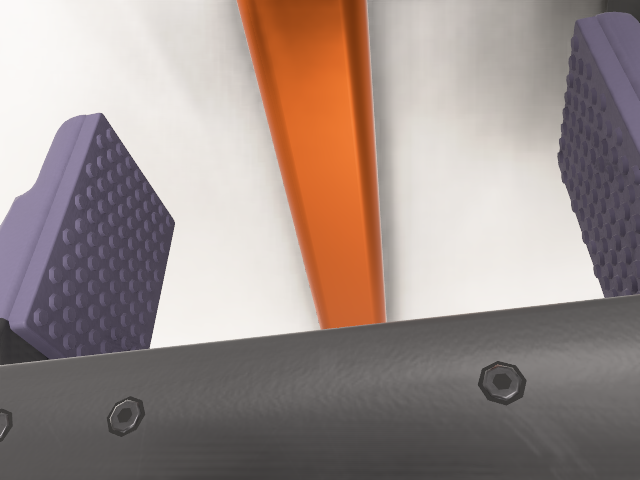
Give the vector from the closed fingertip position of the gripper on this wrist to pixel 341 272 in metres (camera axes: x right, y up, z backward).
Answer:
(0.003, -0.034, -0.071)

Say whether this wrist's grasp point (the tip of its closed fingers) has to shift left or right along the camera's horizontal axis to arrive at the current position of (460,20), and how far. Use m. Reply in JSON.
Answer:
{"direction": "right", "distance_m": 0.030}

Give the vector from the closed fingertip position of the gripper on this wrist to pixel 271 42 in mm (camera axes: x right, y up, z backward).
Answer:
(-15, 20, 2)

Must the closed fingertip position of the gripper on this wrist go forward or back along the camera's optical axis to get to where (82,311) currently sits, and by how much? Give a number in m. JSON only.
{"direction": "back", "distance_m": 0.022}

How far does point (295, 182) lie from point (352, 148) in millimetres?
21

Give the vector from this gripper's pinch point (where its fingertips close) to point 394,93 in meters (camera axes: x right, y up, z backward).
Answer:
(0.016, 0.018, -0.032)

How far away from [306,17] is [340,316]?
12.9 centimetres

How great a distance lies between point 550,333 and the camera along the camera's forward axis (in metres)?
0.063

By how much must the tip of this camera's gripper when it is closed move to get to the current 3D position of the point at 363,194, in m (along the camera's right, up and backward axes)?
(0.008, -0.010, -0.039)

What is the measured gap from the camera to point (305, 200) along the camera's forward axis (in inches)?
6.69

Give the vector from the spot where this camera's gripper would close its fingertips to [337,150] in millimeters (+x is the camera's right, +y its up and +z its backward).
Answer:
(0, 1, -24)

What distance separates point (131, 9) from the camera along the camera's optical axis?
5.54 inches

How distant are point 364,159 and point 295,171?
0.019m

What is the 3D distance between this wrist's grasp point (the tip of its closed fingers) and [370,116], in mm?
22

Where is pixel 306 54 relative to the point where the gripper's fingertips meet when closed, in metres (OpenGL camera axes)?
(-0.007, 0.019, 0.000)

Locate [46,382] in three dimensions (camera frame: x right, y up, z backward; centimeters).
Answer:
(-3.5, -1.8, -7.5)

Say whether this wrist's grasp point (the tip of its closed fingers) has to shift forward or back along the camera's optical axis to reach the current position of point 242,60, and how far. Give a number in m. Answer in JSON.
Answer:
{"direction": "forward", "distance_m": 0.023}

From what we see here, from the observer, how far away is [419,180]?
19.0cm

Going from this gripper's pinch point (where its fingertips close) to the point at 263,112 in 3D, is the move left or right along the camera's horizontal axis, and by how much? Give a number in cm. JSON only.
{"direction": "left", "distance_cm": 2.1}

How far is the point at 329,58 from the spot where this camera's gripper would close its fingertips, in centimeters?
1.8
